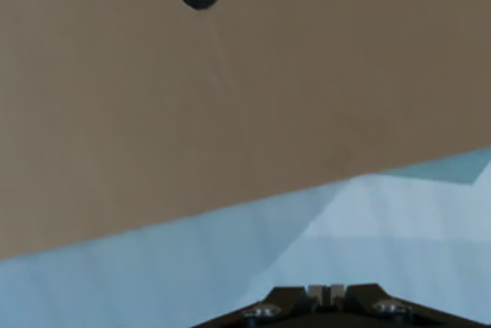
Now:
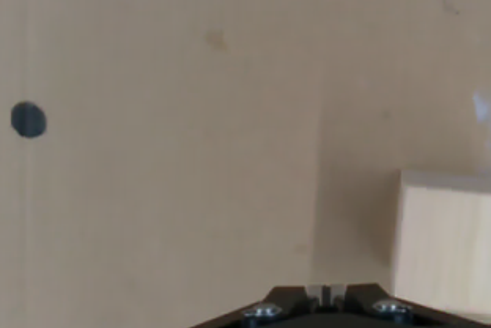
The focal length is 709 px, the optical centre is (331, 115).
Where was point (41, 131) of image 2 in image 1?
out of view
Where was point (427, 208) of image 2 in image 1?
out of view
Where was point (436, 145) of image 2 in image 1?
out of view
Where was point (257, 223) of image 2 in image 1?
[452, 20]
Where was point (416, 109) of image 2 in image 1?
out of view
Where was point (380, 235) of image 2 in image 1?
out of view
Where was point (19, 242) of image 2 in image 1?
[227, 112]
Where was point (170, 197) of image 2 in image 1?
[358, 23]
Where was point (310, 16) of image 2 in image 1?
out of view
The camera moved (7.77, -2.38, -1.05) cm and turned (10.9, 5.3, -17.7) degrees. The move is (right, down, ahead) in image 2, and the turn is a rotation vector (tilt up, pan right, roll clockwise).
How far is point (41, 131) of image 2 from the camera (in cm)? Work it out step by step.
Match in image 1: out of view, so can't triangulate
Depth: about 42.9 cm
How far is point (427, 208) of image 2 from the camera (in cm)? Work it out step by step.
Match in image 1: out of view, so can't triangulate
Depth: about 35.7 cm
